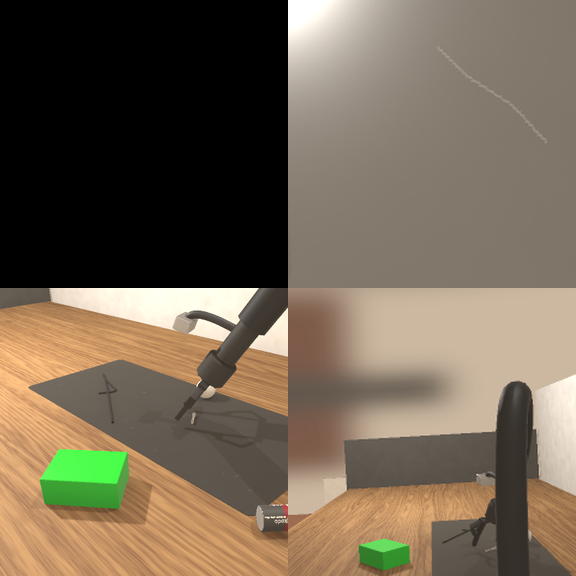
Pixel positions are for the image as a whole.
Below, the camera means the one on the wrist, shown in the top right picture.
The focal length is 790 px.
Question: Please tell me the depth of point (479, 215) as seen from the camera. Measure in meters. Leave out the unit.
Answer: 0.186

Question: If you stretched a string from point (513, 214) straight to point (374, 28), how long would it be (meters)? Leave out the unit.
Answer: 0.058

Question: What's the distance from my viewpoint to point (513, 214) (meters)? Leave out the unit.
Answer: 0.187

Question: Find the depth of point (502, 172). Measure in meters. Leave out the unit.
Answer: 0.191

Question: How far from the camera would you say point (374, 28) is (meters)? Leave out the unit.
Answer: 0.201

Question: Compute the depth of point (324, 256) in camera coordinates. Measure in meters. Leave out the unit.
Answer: 0.176

